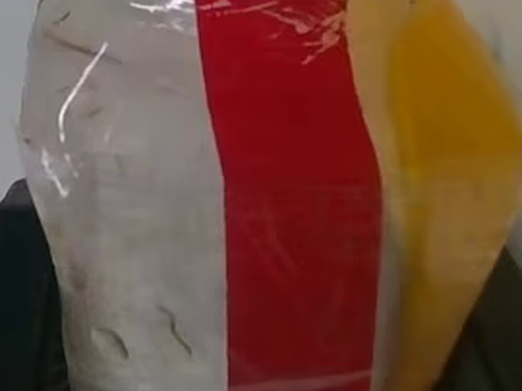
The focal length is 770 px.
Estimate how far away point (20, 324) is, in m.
0.07
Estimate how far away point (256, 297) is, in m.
0.06
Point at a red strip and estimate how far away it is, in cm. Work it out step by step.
Position in the image: (300, 171)
Edge pixels: (227, 284), (378, 277)
Size in the image = √((378 − 227)² + (284 − 277)²) = 151 px
Physical size ≈ 1.2 cm
Distance = focal length × physical size ÷ size in the image = 770 × 1.2 ÷ 151 = 6.1 cm
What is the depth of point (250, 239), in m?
0.06
